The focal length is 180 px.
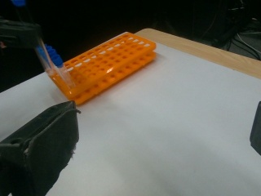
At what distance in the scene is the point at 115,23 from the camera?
1.257 m

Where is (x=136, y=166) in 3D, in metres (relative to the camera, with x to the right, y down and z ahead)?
(0.010, 0.102, 0.264)

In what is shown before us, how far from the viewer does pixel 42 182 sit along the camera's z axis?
0.065 m

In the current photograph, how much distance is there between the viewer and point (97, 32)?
116.2 cm

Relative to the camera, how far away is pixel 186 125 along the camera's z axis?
11.68 inches

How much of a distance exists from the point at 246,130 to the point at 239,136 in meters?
0.019

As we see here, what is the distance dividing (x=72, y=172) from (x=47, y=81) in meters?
0.291

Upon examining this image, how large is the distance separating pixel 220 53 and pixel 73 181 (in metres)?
0.454

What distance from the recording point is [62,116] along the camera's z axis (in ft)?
0.248

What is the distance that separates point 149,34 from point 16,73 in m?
0.530

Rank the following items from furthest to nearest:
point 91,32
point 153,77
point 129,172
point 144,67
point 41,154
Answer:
1. point 91,32
2. point 144,67
3. point 153,77
4. point 129,172
5. point 41,154

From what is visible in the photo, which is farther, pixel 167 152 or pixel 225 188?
pixel 167 152

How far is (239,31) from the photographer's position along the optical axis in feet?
5.584

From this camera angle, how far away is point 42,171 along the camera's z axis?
65mm

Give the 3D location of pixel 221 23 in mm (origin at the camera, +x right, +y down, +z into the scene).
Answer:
(753, -618, 1398)

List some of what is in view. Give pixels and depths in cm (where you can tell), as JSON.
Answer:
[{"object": "tube", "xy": [52, 61]}, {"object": "orange rack", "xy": [108, 61], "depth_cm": 41.0}]

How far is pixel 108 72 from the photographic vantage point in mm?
380

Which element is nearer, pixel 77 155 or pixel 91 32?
pixel 77 155
